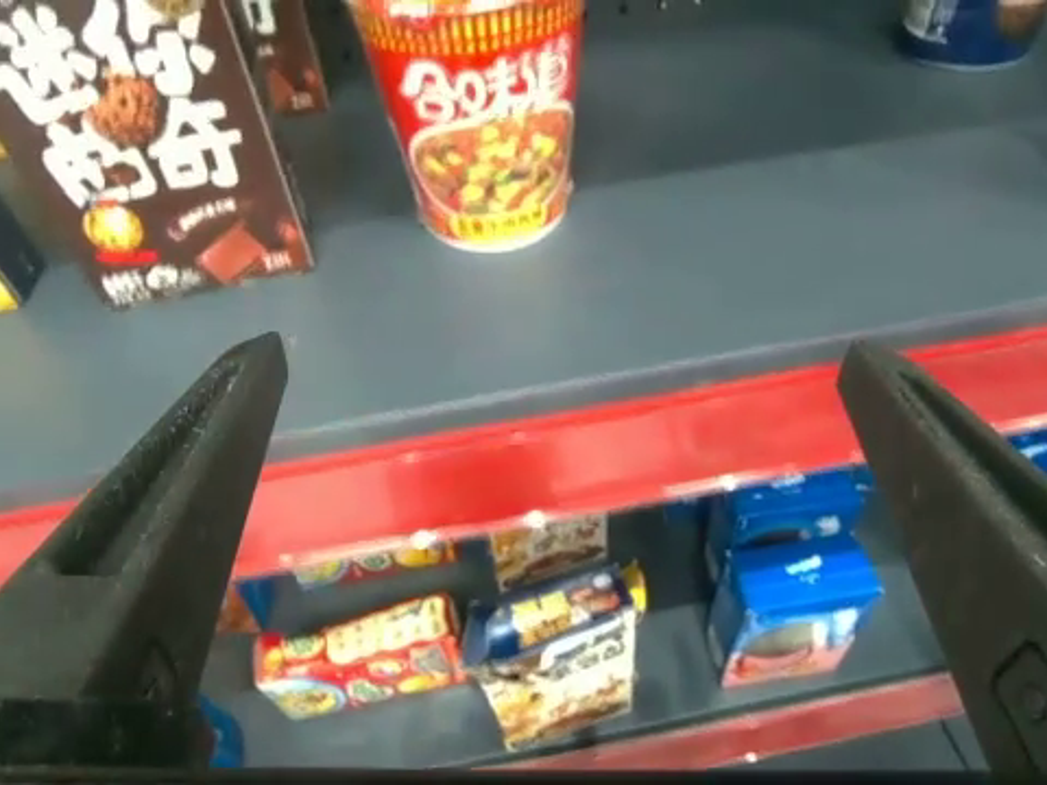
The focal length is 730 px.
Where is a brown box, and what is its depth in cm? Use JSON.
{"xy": [105, 79], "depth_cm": 22.8}
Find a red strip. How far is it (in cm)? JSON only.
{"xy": [609, 456], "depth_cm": 24.3}
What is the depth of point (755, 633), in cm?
48.0
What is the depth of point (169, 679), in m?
0.084
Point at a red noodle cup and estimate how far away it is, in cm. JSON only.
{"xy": [474, 57], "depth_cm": 23.0}
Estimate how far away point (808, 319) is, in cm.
26.1
